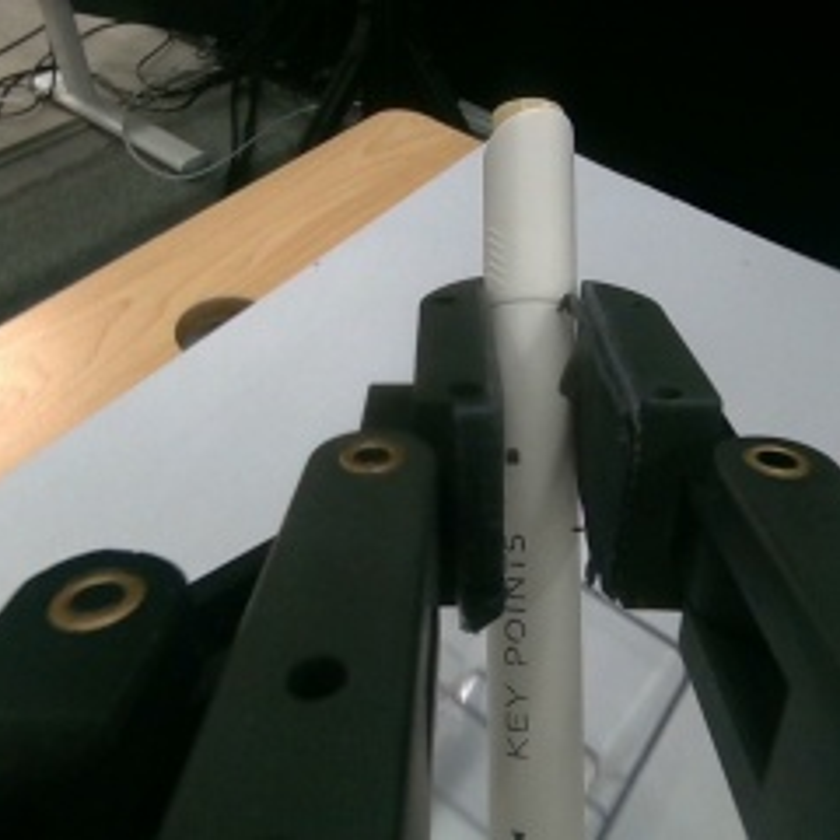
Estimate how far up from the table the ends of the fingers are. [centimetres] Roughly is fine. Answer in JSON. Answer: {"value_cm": 18}
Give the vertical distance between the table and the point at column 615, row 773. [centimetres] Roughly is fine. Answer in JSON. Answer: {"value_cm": 0}
